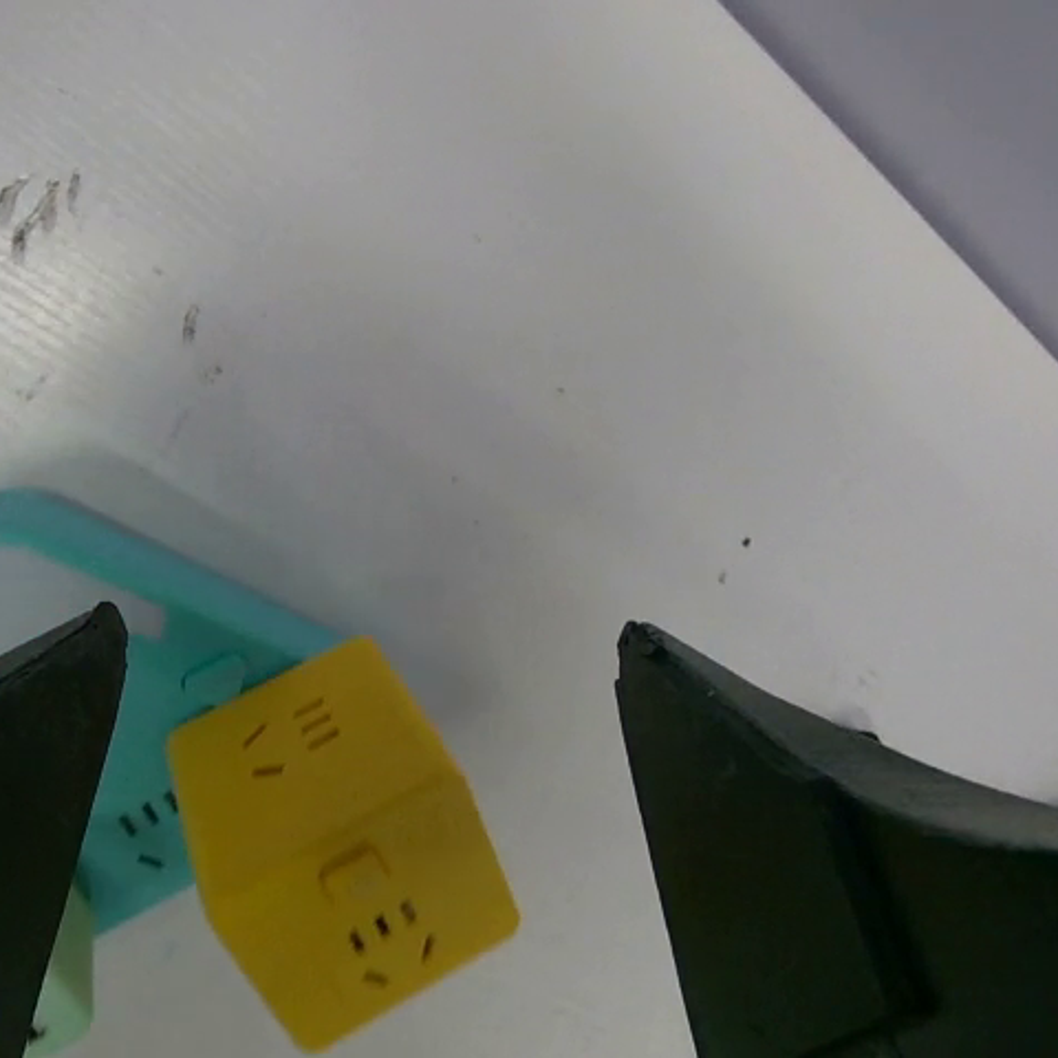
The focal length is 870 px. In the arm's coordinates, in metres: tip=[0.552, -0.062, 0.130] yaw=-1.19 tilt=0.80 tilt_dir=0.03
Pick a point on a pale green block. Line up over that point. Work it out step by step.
Pale green block: pixel (62, 1019)
Where the gripper would land: (265, 545)
Gap right in the picture ≈ -0.056 m
Gap up in the picture ≈ -0.093 m
Picture right, in the arm's axes = (cos(yaw), sin(yaw)) = (cos(-1.19), sin(-1.19)) = (0.372, -0.928)
Picture up, in the arm's axes = (-sin(yaw), cos(yaw)) = (0.928, 0.372)
Move = gap right * picture right + gap up * picture up = -0.056 * (0.372, -0.928) + (-0.093) * (0.928, 0.372) = (-0.107, 0.017) m
Target = tip + move = (0.552, -0.062) + (-0.107, 0.017) = (0.445, -0.045) m
Distance to move = sqrt((-0.107)^2 + 0.017^2) = 0.108 m
Lined up before moving (within 0.02 m)? 0.108 >= 0.02, so no
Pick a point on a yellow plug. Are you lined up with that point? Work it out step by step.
Yellow plug: pixel (351, 882)
Where the gripper would land: (265, 545)
Gap right in the picture ≈ 0.002 m
Gap up in the picture ≈ -0.057 m
Picture right, in the arm's axes = (cos(yaw), sin(yaw)) = (cos(-1.19), sin(-1.19)) = (0.372, -0.928)
Picture up, in the arm's axes = (-sin(yaw), cos(yaw)) = (0.928, 0.372)
Move = gap right * picture right + gap up * picture up = 0.002 * (0.372, -0.928) + (-0.057) * (0.928, 0.372) = (-0.052, -0.023) m
Target = tip + move = (0.552, -0.062) + (-0.052, -0.023) = (0.500, -0.085) m
Distance to move = sqrt((-0.052)^2 + (-0.023)^2) = 0.057 m
Lined up (within 0.02 m)? 0.057 >= 0.02, so no
